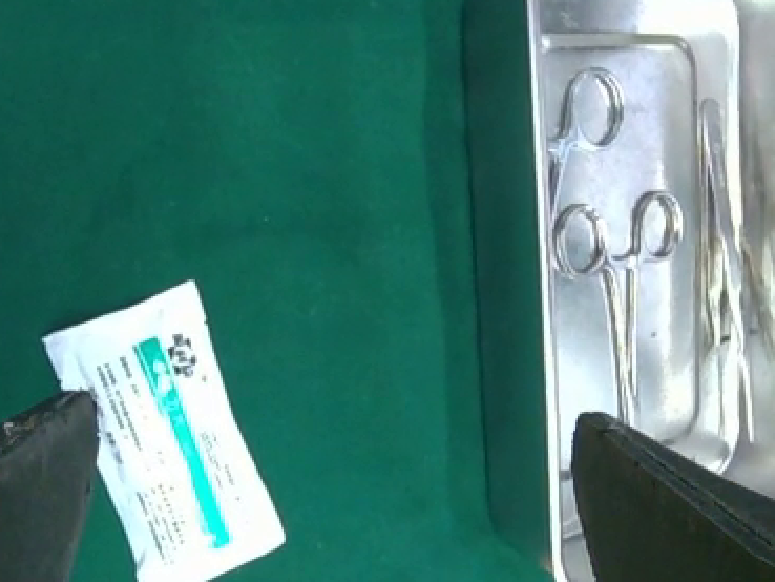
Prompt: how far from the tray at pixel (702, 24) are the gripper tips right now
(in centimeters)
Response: I'd put it at 28.2 cm.

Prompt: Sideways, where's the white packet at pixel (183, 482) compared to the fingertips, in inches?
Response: Maybe 1.9 in left.

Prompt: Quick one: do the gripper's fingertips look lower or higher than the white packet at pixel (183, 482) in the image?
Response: In the image, the gripper's fingertips appear higher than the white packet at pixel (183, 482).

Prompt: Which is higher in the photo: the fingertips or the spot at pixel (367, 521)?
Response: In the photo, the fingertips appear higher than the spot at pixel (367, 521).

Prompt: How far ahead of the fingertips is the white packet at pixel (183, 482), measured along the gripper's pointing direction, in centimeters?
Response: Something like 4.3 cm.

